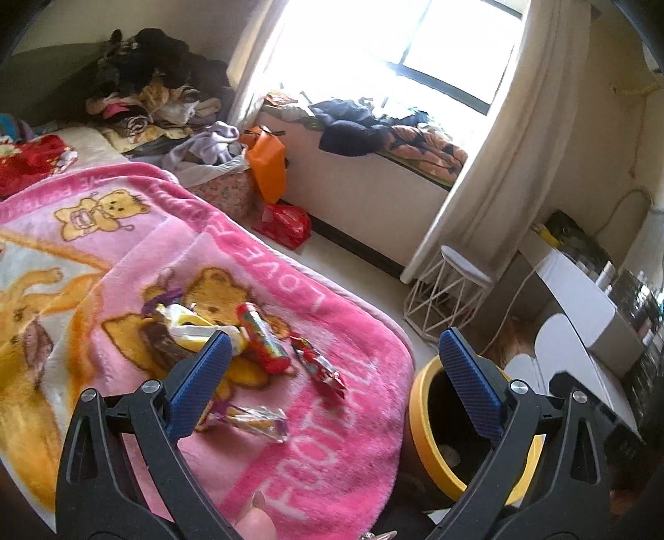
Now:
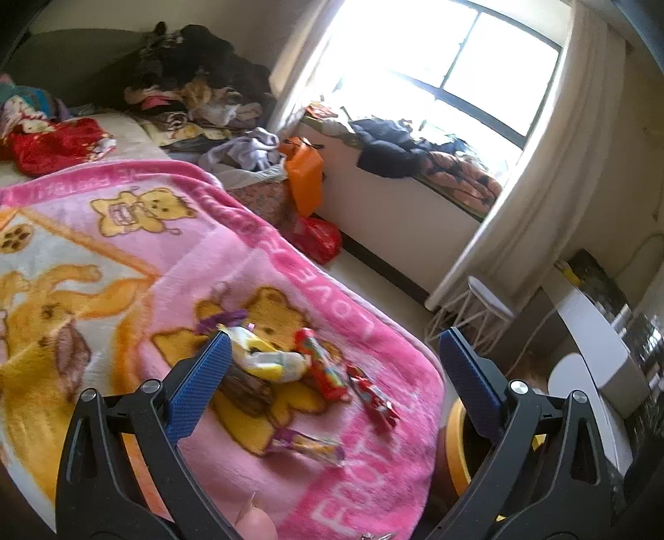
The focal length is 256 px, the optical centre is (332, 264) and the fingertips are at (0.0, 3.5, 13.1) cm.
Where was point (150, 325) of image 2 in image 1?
[100, 312]
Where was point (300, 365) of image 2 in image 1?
[238, 339]
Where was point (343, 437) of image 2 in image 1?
[287, 411]
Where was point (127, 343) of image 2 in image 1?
[81, 331]
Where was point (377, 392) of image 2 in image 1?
[324, 363]
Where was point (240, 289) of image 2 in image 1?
[184, 272]
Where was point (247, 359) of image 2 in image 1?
[175, 331]
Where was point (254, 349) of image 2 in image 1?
[186, 323]
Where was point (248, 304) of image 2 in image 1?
[192, 285]
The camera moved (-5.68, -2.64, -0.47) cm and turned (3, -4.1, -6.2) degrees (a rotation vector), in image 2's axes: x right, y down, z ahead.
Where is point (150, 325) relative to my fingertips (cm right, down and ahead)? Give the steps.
Match in image 1: (100, 312)
Lens distortion: too large to triangulate
Estimated depth ≈ 21.2 cm
Right of the camera ≈ -19.0 cm
Down from the camera ≈ 6.3 cm
Offset = (right, down, depth) - fingertips = (-19.0, 6.3, 21.2) - (0.0, 3.5, 13.1) = (-19.0, 2.8, 8.1) cm
Between the fingers? no
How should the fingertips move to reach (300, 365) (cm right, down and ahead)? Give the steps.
Match in image 1: (238, 339)
Lens distortion: too large to triangulate
Estimated depth ≈ 25.9 cm
Right of the camera ≈ -3.4 cm
Down from the camera ≈ 10.8 cm
Offset = (right, down, depth) - fingertips = (-3.4, 10.8, 25.9) - (0.0, 3.5, 13.1) = (-3.4, 7.3, 12.8) cm
Between the fingers? no
